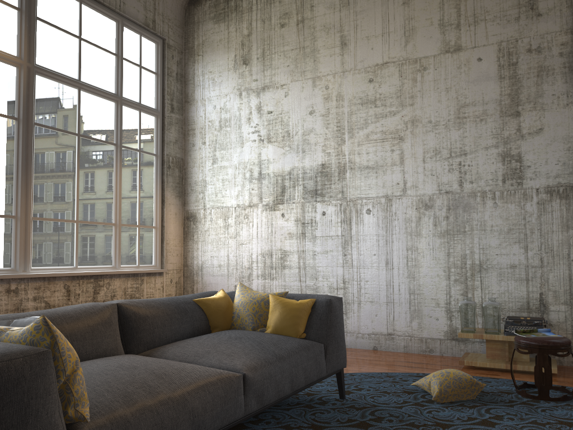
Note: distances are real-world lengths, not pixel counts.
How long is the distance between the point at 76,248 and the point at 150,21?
340cm

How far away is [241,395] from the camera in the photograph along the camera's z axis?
266 cm

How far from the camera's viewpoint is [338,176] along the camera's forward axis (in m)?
6.36

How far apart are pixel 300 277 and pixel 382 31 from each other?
3.28 m

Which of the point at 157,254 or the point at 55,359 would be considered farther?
the point at 157,254

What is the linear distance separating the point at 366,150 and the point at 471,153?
126 cm

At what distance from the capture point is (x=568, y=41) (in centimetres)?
523

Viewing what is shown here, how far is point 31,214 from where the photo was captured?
531cm

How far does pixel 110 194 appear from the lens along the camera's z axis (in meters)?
6.35

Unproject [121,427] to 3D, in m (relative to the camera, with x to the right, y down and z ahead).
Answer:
(-0.65, 0.78, 1.96)

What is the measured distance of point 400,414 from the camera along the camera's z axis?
11.6 feet

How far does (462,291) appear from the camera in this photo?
18.4 feet

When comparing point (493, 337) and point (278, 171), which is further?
point (278, 171)

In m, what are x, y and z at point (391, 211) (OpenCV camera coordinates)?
(1.28, -0.23, 6.02)

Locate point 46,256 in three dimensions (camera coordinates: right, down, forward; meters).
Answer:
(-2.66, 0.28, 5.50)

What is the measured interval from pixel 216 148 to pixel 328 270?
2.49 m

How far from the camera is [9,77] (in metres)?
5.19

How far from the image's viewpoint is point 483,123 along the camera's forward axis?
5576 millimetres

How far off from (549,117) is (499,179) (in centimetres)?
80

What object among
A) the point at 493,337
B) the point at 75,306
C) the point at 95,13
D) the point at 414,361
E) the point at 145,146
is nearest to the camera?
the point at 75,306

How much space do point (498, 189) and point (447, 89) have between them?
1.31m

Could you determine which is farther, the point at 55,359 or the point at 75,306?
the point at 75,306

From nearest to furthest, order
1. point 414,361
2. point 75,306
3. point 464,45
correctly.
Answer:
point 75,306
point 414,361
point 464,45
